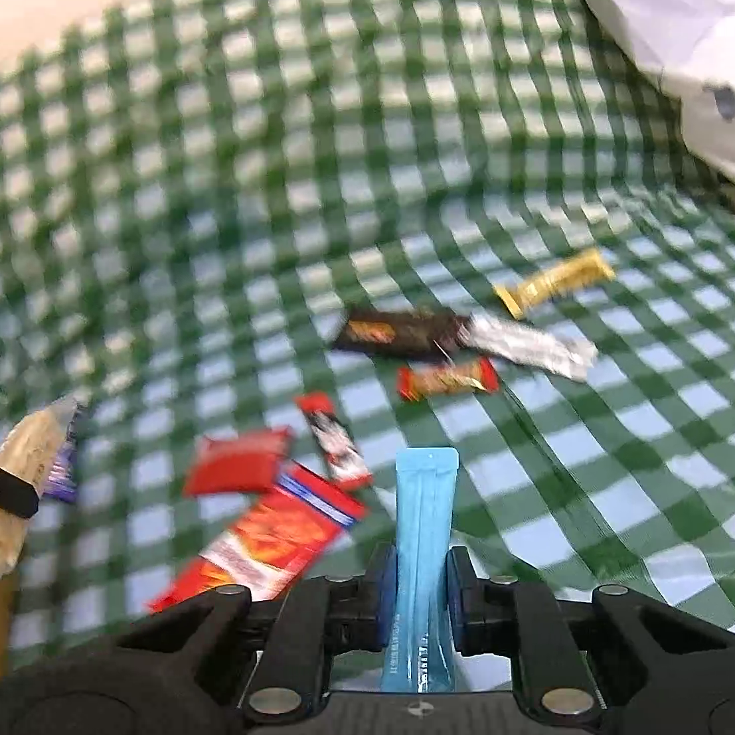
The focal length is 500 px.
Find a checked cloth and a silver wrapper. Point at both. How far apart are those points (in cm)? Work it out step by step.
Checked cloth: pixel (149, 219), depth ≈ 43.5 cm
Silver wrapper: pixel (495, 336), depth ≈ 38.7 cm
Offset in the image plane ≈ 38.2 cm
Depth offset = 43.5 − 38.7 = 4.8 cm
Distance = √(offset in the image plane² + depth offset²) = √(38.2² + 4.8²) = 38.5 cm
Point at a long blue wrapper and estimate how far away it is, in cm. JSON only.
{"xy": [418, 662], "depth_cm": 12.1}
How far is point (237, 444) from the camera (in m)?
0.348
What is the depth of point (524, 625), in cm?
7.9
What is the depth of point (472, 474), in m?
0.306
